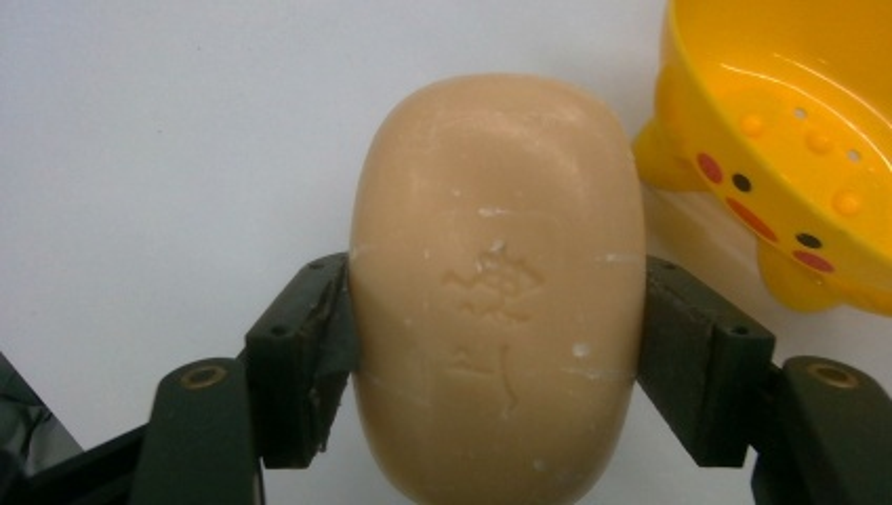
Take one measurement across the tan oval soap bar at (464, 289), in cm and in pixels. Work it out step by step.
Physical size ≈ 5.1 cm
Endpoints: (354, 289), (642, 289)
Size in the image = 642 - 354 = 288 px
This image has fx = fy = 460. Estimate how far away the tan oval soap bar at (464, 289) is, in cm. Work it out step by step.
Distance = focal length × physical size / size in the image = 460 × 5.1 / 288 = 8.1 cm
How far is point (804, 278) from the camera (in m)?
0.141
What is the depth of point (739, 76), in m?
0.142
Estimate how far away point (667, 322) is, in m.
0.080
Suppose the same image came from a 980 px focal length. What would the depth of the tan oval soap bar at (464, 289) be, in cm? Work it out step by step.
Distance = focal length × physical size / size in the image = 980 × 5.1 / 288 = 17.4 cm
